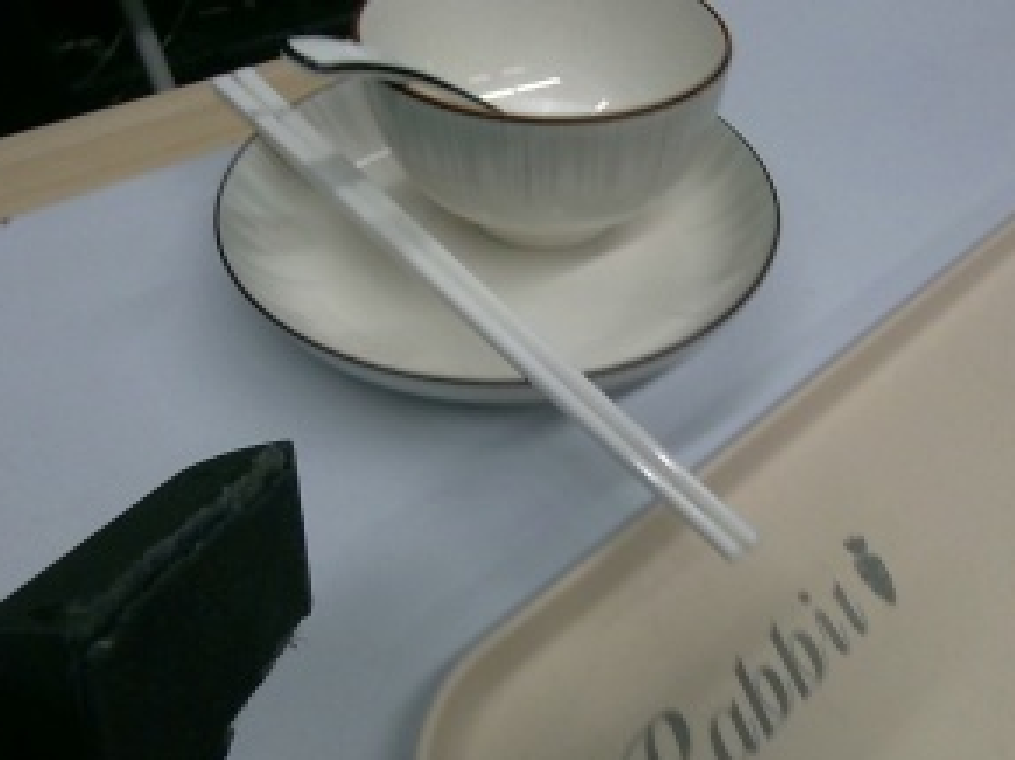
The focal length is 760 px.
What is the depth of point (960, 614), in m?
0.193
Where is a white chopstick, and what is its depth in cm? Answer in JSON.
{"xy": [281, 127], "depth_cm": 24.9}
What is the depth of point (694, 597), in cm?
19.2
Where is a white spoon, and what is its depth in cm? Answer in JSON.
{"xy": [323, 54], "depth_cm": 18.2}
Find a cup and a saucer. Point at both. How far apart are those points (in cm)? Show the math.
Cup: at (596, 71), depth ≈ 27.1 cm
Saucer: at (624, 299), depth ≈ 25.2 cm
Gap across the image ≈ 8.5 cm
Depth gap = 27.1 - 25.2 = 1.9 cm
Total distance = √(gap across the image² + depth gap²) = √(8.5² + 1.9²) = 8.7 cm
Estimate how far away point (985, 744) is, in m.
0.173
